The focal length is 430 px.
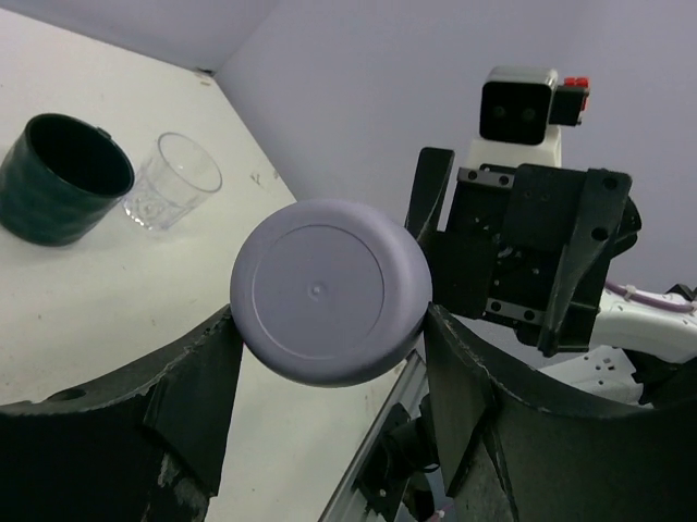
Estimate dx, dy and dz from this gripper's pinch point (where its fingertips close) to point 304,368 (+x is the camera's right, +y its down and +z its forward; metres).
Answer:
(-0.007, 0.006, -0.025)

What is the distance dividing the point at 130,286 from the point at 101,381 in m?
0.382

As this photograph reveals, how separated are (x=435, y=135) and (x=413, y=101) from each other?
76 mm

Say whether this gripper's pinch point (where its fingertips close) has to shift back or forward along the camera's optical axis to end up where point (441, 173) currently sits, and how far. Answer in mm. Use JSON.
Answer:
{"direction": "forward", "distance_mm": 110}

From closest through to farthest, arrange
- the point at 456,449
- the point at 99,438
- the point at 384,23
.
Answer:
the point at 99,438
the point at 456,449
the point at 384,23

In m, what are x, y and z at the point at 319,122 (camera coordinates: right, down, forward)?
(-0.073, -0.292, 0.869)

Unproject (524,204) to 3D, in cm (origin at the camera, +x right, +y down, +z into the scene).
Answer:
(9.5, -3.4, 23.9)

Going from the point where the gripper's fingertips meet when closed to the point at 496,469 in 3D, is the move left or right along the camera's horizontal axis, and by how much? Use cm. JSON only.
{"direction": "right", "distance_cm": 3.3}

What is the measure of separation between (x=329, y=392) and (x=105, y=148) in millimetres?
398

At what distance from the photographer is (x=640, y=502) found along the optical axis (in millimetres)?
42

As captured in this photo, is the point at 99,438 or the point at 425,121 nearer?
the point at 99,438

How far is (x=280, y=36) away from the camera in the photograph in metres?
0.865

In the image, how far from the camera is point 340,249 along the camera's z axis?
12.6cm

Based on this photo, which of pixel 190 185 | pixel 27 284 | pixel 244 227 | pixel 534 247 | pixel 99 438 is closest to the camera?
pixel 99 438

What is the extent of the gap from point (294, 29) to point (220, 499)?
83.5 cm

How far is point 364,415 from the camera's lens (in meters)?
0.621

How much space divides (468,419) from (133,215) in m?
0.487

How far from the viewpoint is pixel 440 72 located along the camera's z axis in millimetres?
776

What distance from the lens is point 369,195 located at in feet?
2.825

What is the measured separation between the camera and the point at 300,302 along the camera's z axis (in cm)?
12.5

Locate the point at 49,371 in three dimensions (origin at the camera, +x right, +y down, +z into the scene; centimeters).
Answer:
(-23.6, 8.3, 32.4)

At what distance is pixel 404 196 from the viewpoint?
0.838 metres

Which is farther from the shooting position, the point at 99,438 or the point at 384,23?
the point at 384,23

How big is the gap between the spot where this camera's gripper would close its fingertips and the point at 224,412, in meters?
0.043

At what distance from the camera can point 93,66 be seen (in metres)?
0.576

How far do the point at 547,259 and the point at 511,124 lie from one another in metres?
0.090

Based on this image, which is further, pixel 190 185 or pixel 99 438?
pixel 190 185
